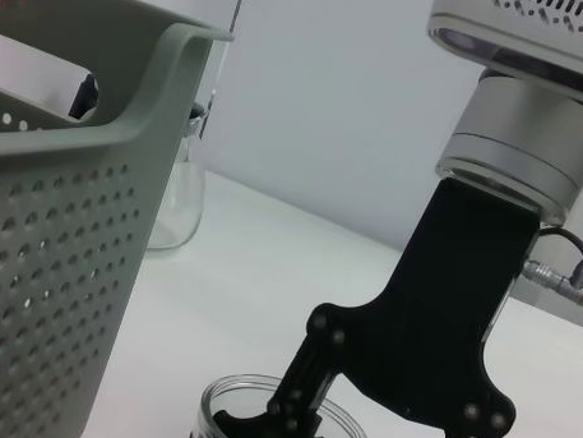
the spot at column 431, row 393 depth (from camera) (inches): 12
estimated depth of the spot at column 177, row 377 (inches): 17
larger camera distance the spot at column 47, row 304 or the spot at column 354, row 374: spot at column 354, row 374
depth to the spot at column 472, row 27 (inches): 11
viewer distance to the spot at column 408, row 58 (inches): 33
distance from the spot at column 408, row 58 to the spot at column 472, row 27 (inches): 23
